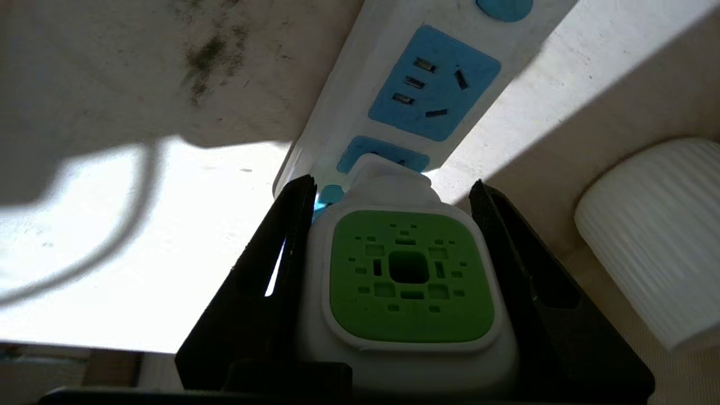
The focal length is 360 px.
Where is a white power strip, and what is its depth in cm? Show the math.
Location: (436, 96)
Edge pixels: (350, 33), (466, 133)
Size in the image = √((466 - 350)² + (133 - 33)²) = 153 px
Real size ≈ 5.5 cm
Depth = focal length × real size / size in the image = 360 × 5.5 / 153 = 12.9 cm
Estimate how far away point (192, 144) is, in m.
0.154
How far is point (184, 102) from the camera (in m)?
0.139
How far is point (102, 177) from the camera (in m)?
0.158
